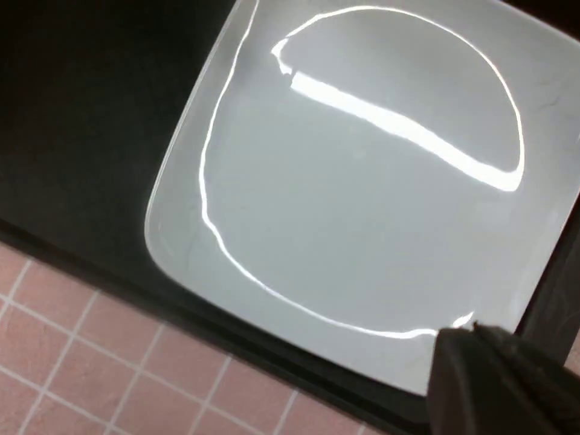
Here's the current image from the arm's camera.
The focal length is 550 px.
| point (452, 118) observed depth | 36 cm |
| estimated 3D distance, point (224, 344) to point (8, 171) | 18 cm |
| depth to point (8, 171) | 35 cm |
| point (339, 156) distance from viewpoint | 36 cm |
| point (178, 212) z-depth | 34 cm |
